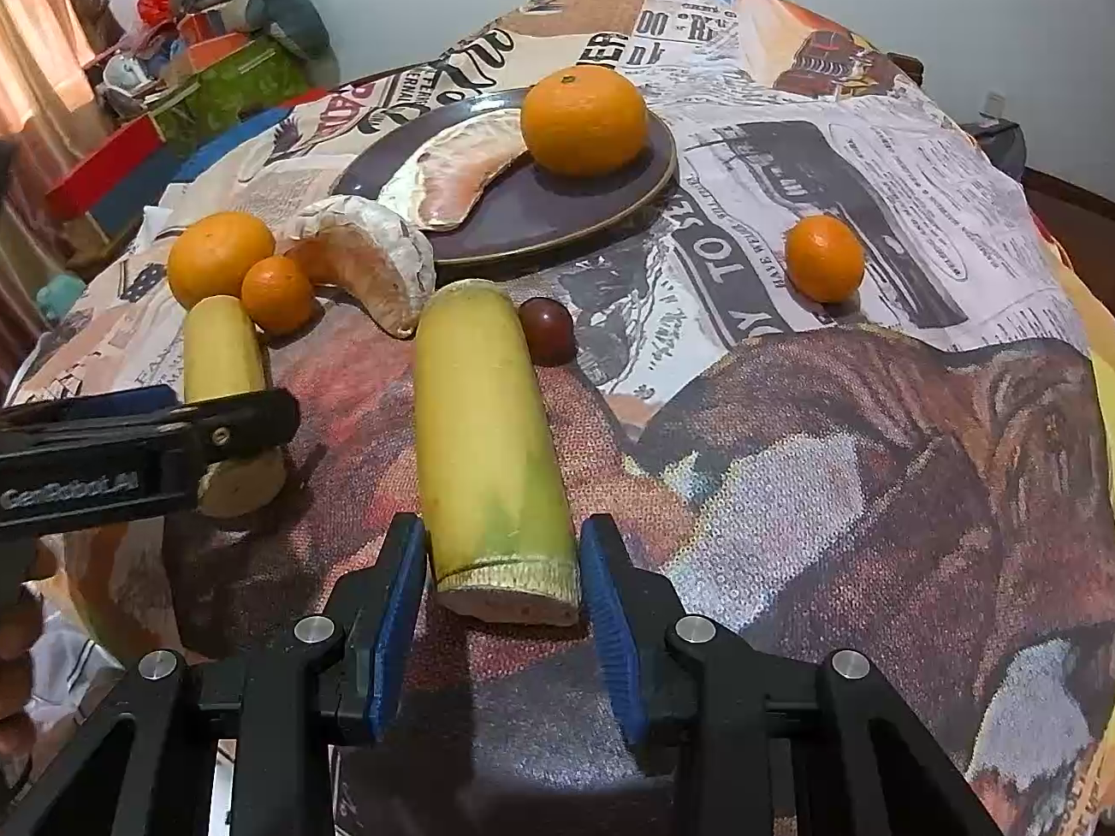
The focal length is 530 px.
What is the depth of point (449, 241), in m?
0.25
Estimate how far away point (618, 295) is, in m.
0.20
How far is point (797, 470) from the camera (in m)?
0.14
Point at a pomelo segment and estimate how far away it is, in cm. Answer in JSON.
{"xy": [462, 174], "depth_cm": 26.4}
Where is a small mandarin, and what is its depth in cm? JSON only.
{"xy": [278, 293], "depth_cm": 21.9}
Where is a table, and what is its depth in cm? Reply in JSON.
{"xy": [898, 435], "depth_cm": 13.6}
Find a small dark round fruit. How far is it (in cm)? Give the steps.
Position in the image: (548, 329)
Endpoints: (539, 297), (560, 365)
Size in the image = √((560 - 539)² + (365 - 297)²) = 71 px
Physical size ≈ 2.5 cm
Distance from the camera = focal length × physical size / size in the image = 530 × 2.5 / 71 = 18.7 cm
